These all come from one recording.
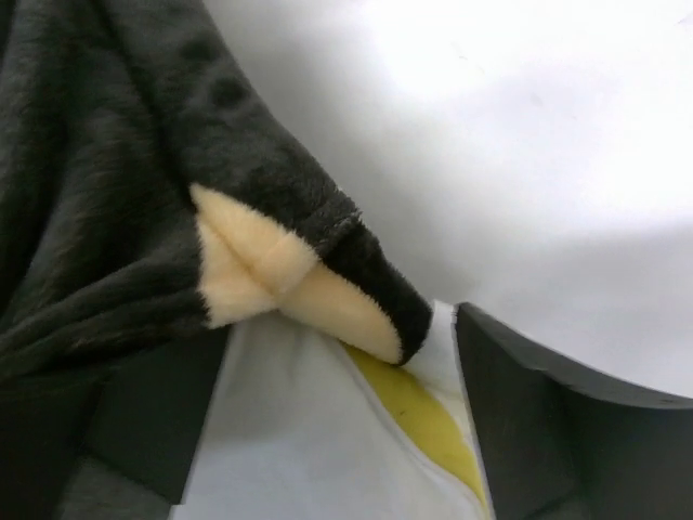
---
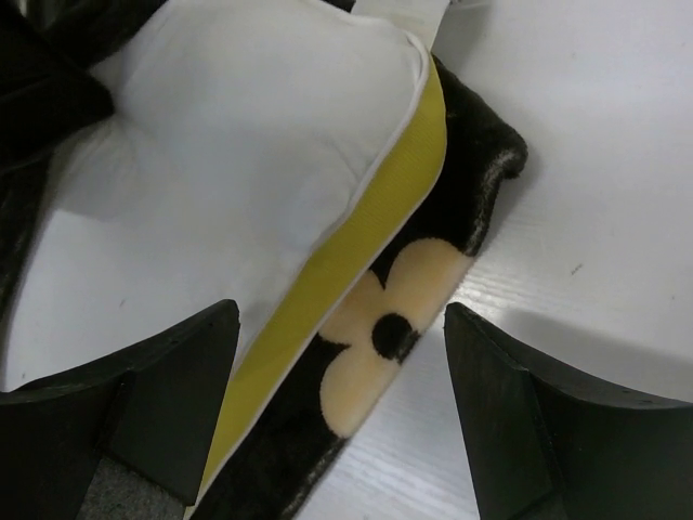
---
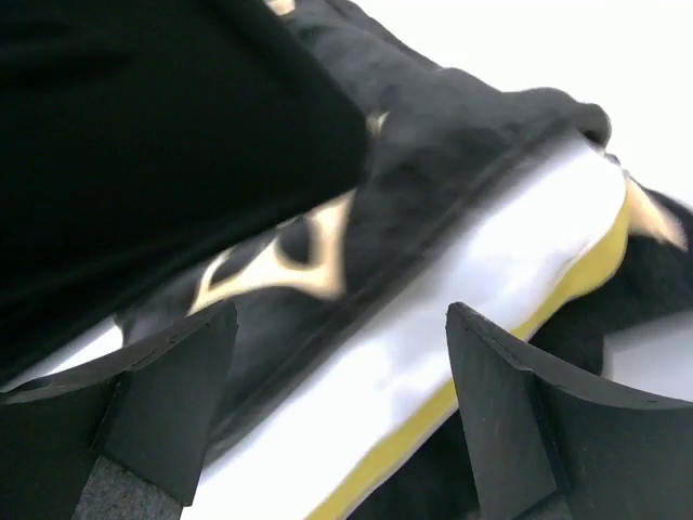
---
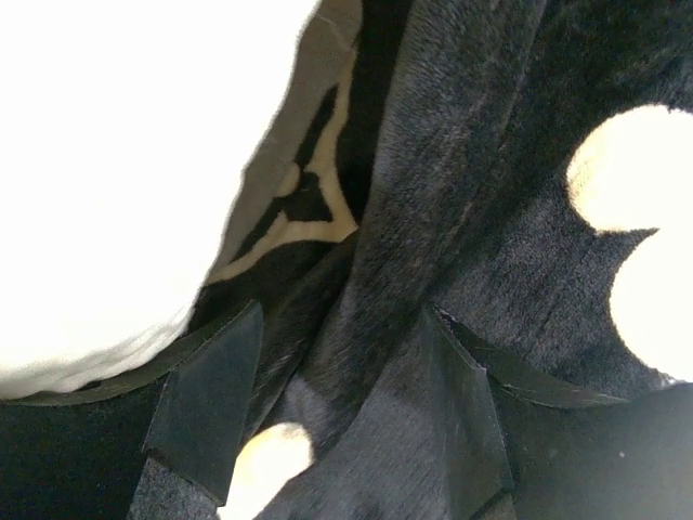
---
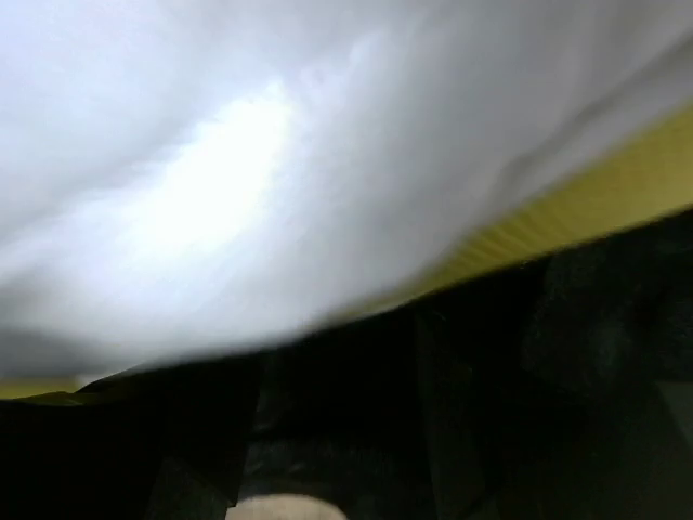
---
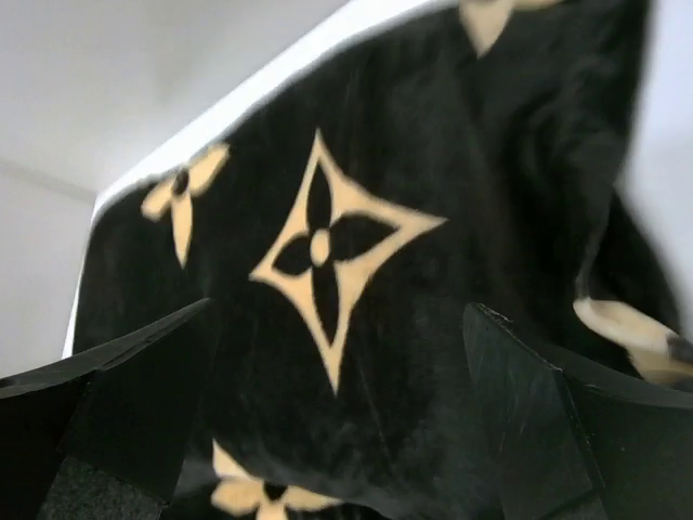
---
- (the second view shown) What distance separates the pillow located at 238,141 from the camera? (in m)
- 0.159 m.
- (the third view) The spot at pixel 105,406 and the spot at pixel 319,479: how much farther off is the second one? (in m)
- 0.135 m.
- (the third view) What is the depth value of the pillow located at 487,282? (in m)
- 0.211 m.
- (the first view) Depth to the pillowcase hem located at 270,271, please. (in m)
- 0.123 m.
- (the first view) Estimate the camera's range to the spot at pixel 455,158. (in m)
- 0.251 m.
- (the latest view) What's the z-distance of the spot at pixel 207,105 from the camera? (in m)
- 0.689 m.
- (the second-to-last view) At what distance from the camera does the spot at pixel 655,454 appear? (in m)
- 0.035 m.
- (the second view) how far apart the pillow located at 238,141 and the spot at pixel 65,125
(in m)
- 0.072 m.
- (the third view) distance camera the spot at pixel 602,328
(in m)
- 0.242 m.
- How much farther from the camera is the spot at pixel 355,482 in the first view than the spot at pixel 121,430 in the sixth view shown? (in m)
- 0.097 m.
